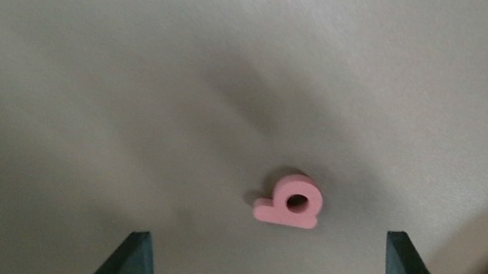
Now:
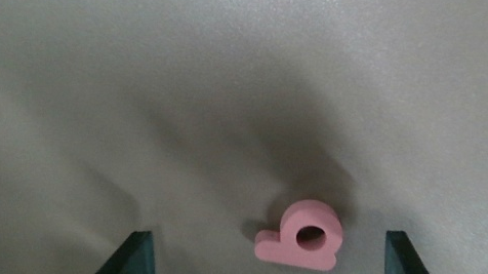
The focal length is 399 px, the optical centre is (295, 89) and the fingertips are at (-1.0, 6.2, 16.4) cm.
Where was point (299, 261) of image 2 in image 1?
[288, 221]
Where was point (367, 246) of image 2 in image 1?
[342, 210]
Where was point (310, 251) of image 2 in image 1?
[296, 214]
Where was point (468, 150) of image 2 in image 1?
[424, 132]
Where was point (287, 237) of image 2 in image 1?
[278, 203]
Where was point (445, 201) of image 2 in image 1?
[405, 174]
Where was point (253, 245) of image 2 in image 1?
[251, 209]
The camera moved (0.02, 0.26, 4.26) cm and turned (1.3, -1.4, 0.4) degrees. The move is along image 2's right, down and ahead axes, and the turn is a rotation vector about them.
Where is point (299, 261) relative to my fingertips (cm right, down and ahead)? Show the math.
Same point in image 1: (288, 221)
Lens distortion: small
Corrected for the turn = (288, 221) rotated by (-1.3, 1.4, -0.4) degrees = (299, 231)
Disparity in y = 231 - 261 = -30 px
Pixels from centre = 231 - 89 = 142 px
Depth = (focal length * move down - pixels from centre * move ahead) / disparity = (399 * 0.26 - 142 * 4.26) / (-30) = (103.74 - 604.92) / (-30) = -501.18 / (-30) = 16.7 cm
Right of the camera = (x - centre x) * depth / focal length = (299 - 295) * 16.7 / 399 = 0.2 cm
Down from the camera = (y - centre y) * depth / focal length = (261 - 89) * 16.7 / 399 = 7.2 cm
From the fingertips = (right, down, depth) - fingertips = (0.2, 7.2, 16.7) - (-1.0, 6.2, 16.4) = (1.2, 1.0, 0.3) cm
Between the fingers? maybe
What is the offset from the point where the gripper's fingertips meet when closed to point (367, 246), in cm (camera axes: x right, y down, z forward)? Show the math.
Same point in image 1: (342, 210)
Lens distortion: small
Corrected for the turn = (342, 210) rotated by (-1.3, 1.4, -0.4) degrees = (353, 220)
Disparity in y = 220 - 246 = -26 px
Pixels from centre = 220 - 89 = 131 px
Depth = (focal length * move down - pixels from centre * move ahead) / disparity = (399 * 0.26 - 131 * 4.26) / (-26) = (103.74 - 558.06) / (-26) = -454.32 / (-26) = 17.5 cm
Right of the camera = (x - centre x) * depth / focal length = (367 - 295) * 17.5 / 399 = 3.2 cm
Down from the camera = (y - centre y) * depth / focal length = (246 - 89) * 17.5 / 399 = 6.9 cm
From the fingertips = (right, down, depth) - fingertips = (3.2, 6.9, 17.5) - (-1.0, 6.2, 16.4) = (4.2, 0.7, 1.1) cm
Between the fingers? maybe
